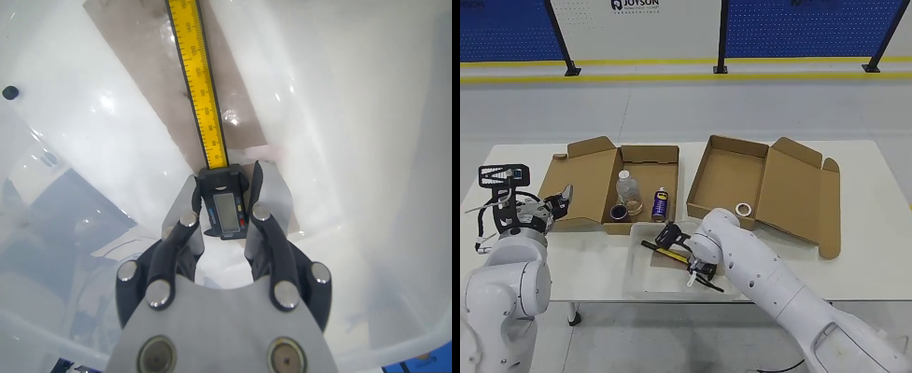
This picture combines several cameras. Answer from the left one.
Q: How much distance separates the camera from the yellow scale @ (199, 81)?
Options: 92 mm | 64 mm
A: 92 mm
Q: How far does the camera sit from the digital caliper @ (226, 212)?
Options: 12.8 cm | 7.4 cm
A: 12.8 cm
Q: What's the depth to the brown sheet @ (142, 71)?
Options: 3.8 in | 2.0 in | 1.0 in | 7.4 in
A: 3.8 in
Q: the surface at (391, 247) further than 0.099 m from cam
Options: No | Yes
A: Yes
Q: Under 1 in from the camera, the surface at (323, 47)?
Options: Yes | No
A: No
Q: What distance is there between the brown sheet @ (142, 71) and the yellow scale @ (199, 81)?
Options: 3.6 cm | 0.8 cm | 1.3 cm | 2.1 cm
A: 3.6 cm
